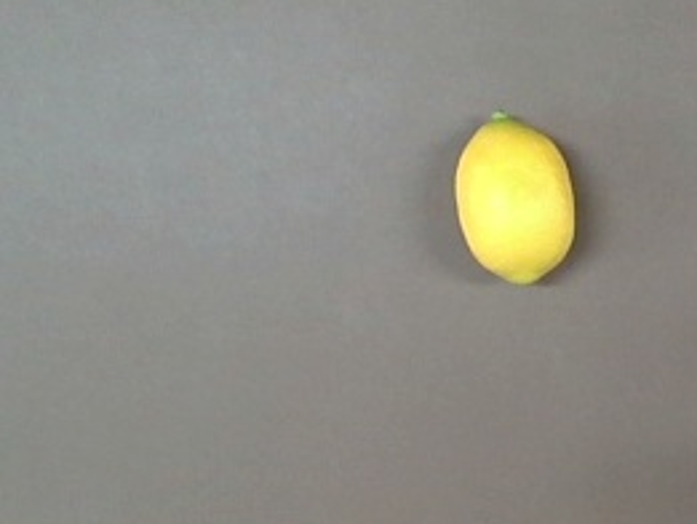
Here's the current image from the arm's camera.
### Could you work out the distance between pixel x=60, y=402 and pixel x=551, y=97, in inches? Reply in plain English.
~13.3 inches

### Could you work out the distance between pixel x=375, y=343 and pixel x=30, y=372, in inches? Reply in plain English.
~8.1 inches

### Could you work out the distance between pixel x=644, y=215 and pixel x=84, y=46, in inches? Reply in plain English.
~13.1 inches

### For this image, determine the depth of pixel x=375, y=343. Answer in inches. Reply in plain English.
Somewhere near 24.0 inches.

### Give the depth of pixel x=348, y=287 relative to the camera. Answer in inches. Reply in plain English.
Around 24.0 inches.

